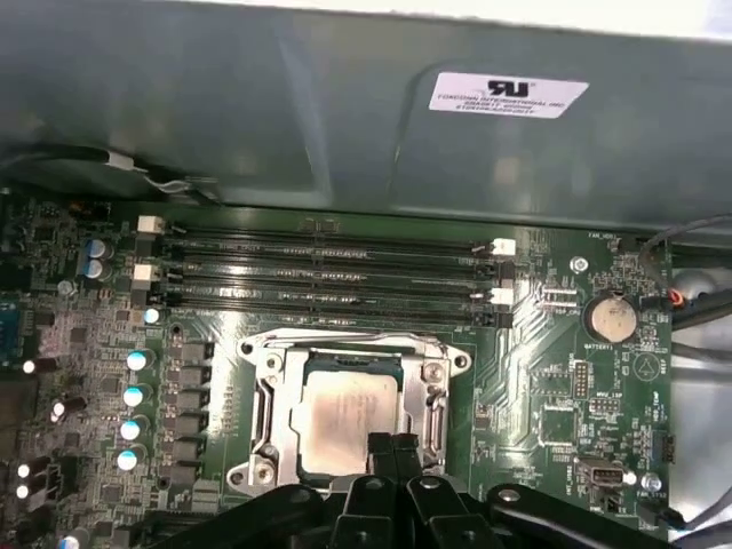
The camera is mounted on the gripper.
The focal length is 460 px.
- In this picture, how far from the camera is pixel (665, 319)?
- 0.205 metres.
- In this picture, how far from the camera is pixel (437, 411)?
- 0.193 metres.
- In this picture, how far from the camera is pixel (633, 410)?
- 0.201 metres.
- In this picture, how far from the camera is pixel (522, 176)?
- 0.148 metres.
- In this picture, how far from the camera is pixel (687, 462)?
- 0.212 metres.
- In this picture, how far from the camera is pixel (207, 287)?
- 0.200 metres.
